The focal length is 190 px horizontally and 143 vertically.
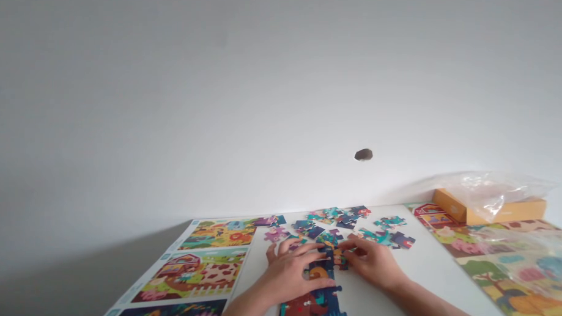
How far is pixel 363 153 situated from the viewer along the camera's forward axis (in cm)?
43.3

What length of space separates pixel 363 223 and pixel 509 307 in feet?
0.96

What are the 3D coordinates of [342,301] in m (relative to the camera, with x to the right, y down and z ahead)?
(0.091, 0.300, 0.249)

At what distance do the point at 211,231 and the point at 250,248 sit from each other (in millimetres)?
136

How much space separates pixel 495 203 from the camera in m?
0.28

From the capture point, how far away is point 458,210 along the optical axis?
356 millimetres

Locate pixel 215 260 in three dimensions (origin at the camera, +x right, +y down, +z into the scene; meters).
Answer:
(-0.129, 0.272, 0.394)

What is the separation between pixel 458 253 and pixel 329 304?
0.940 ft

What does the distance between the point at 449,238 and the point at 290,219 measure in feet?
1.26

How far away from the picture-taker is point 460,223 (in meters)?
0.35

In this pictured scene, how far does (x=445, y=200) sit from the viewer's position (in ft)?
1.31

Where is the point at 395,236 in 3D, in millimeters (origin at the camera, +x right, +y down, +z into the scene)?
(249, 230, 349)

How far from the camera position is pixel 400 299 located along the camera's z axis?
19.9 centimetres

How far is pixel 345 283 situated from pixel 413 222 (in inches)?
10.06

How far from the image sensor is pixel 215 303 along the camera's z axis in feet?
0.98

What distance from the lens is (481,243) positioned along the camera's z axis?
0.28 meters

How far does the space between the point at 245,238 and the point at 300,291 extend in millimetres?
216

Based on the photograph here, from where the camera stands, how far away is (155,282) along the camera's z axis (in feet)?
1.21
